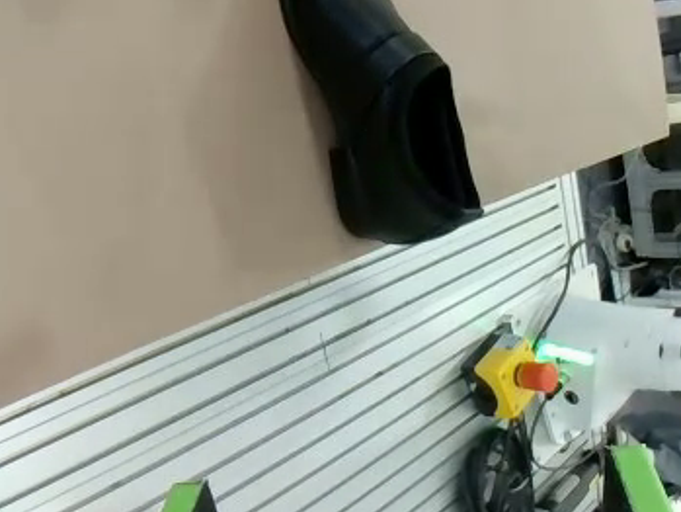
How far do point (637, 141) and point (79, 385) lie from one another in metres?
0.73

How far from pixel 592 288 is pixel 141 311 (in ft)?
2.63

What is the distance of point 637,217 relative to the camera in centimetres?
258.4

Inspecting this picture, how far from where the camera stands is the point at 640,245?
259.8 cm

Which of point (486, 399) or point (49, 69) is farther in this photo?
point (486, 399)

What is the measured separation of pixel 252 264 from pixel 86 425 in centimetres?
20.4

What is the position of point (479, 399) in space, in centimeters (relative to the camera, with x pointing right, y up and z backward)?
(17.2, -18.0, -86.4)

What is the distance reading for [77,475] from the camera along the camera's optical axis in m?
0.53

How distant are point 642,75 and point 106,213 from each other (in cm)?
76.4

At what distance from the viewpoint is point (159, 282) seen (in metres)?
0.43

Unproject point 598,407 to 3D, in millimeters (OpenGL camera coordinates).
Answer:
(353, -208, -917)

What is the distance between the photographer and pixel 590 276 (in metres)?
1.04

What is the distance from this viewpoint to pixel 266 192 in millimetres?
485

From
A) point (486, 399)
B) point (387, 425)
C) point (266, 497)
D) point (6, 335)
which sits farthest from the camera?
point (486, 399)

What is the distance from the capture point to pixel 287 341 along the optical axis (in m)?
0.68

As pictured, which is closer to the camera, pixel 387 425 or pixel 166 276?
pixel 166 276

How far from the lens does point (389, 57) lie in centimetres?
44.4

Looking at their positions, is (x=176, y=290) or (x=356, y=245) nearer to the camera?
(x=176, y=290)

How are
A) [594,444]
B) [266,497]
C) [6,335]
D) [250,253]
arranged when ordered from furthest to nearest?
[594,444]
[266,497]
[250,253]
[6,335]

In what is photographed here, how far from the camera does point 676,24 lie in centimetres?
245.9

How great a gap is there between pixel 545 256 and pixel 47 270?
28.91 inches

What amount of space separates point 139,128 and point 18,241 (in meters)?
0.10

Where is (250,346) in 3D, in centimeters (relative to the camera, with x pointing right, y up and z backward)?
(-8.3, -8.3, -64.8)
